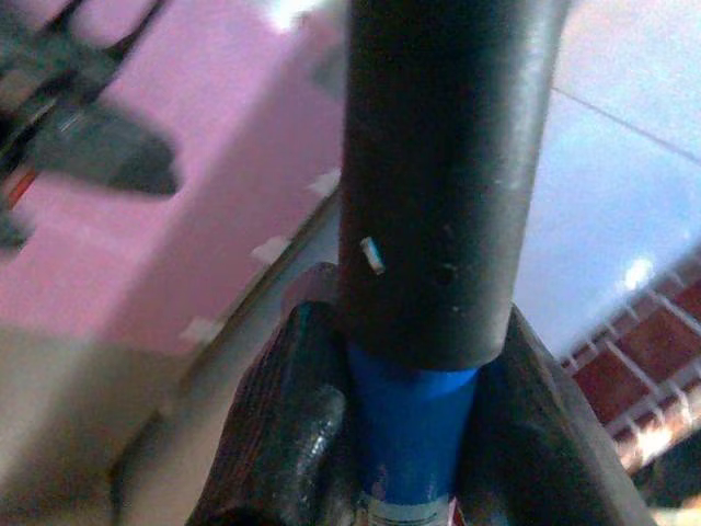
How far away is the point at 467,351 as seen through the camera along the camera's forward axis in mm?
57

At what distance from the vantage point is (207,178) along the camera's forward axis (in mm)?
412

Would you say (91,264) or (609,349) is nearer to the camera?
(609,349)

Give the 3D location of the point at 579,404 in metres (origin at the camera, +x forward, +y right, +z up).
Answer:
(0.061, 0.032, -0.021)

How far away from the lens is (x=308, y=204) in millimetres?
481

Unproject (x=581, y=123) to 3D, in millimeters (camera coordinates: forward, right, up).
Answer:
(414, 217, 123)

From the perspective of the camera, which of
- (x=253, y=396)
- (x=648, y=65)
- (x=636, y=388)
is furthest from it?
(x=648, y=65)

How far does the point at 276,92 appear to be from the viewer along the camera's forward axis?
38.9cm

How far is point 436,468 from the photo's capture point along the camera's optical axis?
0.066 m

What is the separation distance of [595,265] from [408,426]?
357mm

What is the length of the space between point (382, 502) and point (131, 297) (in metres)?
0.457

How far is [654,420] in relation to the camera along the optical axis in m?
0.300

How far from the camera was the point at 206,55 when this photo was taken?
0.346 metres

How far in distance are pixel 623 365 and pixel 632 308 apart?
43 millimetres

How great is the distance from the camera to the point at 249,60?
362 mm

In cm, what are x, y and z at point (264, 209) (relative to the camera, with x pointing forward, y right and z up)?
(46.2, -8.7, 4.7)

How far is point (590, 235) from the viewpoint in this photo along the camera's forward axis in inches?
14.69

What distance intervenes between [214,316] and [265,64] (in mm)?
297

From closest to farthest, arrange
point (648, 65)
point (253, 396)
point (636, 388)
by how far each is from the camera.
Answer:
point (253, 396)
point (636, 388)
point (648, 65)

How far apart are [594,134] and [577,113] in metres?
0.032

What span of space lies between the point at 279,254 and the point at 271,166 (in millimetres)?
118

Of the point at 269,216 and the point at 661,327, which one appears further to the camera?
the point at 269,216

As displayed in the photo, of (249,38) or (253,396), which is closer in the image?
(253,396)
